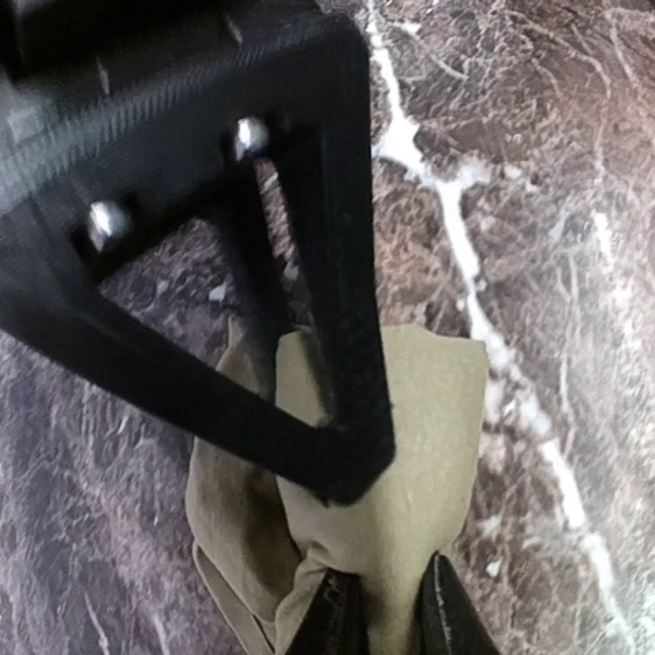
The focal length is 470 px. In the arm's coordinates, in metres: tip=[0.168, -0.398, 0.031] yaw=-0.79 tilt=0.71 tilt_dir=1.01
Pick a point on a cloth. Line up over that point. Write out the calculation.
Cloth: pixel (381, 539)
Going straight down, the gripper lands at: (407, 557)
Error right in the picture: about 0.001 m
Error up in the picture: about 0.012 m
Picture right, in the arm's axes = (cos(yaw), sin(yaw)) = (cos(-0.79), sin(-0.79)) = (0.704, -0.710)
Picture up, in the arm's axes = (-sin(yaw), cos(yaw)) = (0.710, 0.704)
Move = error right * picture right + error up * picture up = 0.001 * (0.704, -0.710) + 0.012 * (0.710, 0.704) = (0.009, 0.008) m
Goal = tip + move = (0.168, -0.398) + (0.009, 0.008) = (0.177, -0.390) m
Length of the move = sqrt(0.009^2 + 0.008^2) = 0.012 m
Lined up to begin with (within 0.02 m)? 0.012 < 0.02, so yes
